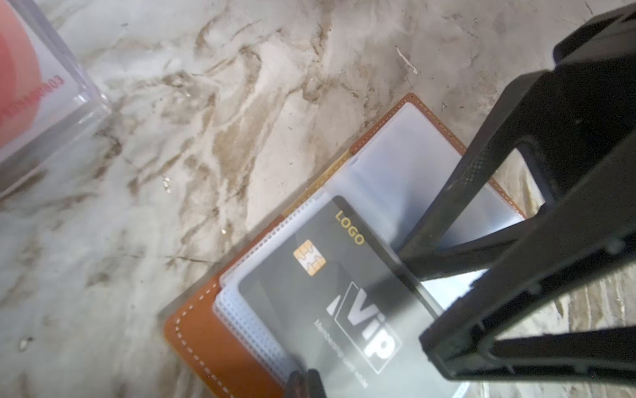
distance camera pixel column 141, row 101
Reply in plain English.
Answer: 0.116m or so.
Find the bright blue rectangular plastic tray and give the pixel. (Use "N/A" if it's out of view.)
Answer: N/A
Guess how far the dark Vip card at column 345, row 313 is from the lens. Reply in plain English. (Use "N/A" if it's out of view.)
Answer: That's 0.102m.
